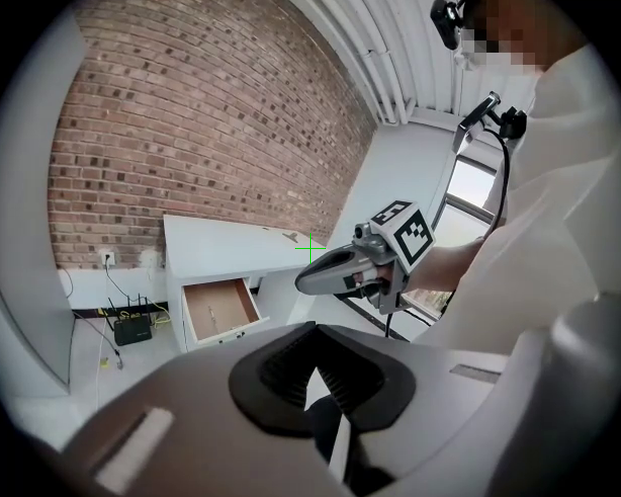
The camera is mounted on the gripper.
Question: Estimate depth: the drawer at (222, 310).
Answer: 2.0 ft

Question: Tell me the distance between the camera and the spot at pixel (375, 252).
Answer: 0.6 ft

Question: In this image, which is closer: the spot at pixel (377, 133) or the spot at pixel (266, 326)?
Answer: The spot at pixel (266, 326)

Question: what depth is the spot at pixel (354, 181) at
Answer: 6.3 ft

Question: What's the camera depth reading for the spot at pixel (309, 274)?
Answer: 0.7 ft

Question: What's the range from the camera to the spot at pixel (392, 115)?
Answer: 4.3 ft

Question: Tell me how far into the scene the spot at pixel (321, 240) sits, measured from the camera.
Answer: 6.7 ft

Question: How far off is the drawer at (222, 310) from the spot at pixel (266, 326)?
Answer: 2.3 ft

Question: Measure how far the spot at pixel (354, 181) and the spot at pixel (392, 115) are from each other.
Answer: 3.1 ft

